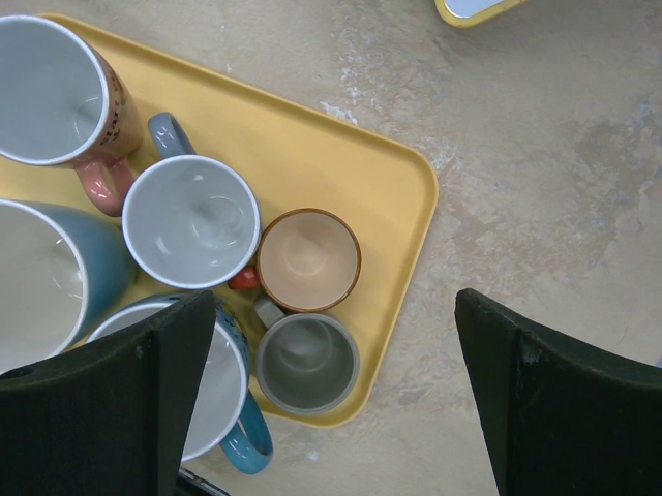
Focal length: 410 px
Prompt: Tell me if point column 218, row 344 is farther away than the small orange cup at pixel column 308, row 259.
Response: No

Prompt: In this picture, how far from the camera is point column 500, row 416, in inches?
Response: Somewhere near 4.4in.

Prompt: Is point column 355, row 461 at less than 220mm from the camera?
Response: No

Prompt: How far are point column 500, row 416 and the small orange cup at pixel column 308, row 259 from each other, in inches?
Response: Around 8.0in, point to point.

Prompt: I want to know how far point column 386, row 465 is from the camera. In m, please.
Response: Looks like 0.333m.

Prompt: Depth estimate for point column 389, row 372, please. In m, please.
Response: About 0.325m.

